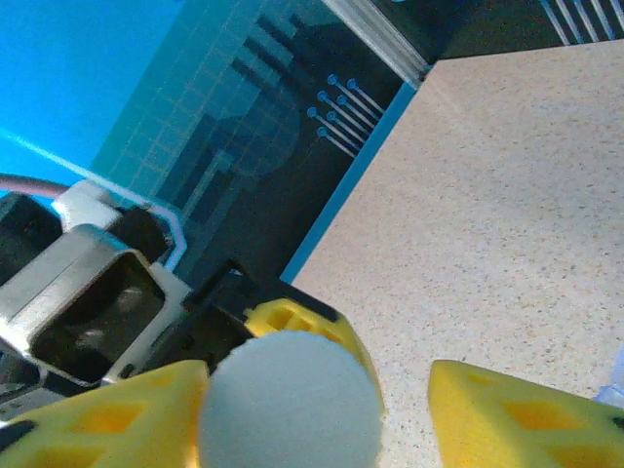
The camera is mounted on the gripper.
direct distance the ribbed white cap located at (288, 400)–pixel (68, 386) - 20.6 centimetres.
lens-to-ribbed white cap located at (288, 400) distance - 8.9 centimetres.
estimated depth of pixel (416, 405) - 42.6 centimetres.
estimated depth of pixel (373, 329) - 53.0 centimetres.
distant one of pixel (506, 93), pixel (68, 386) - Pixel (506, 93).
